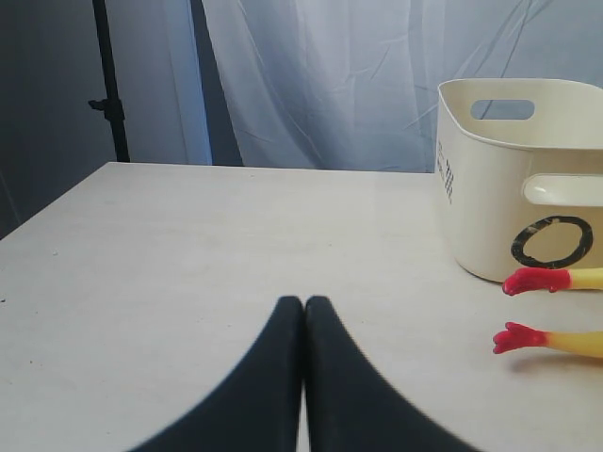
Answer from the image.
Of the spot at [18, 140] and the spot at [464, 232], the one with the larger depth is the spot at [18, 140].
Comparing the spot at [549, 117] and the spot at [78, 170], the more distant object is the spot at [78, 170].
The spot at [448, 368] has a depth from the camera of 0.357 metres.
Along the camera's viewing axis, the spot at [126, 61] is 1.073 metres out.
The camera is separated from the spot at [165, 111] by 1.131 metres.
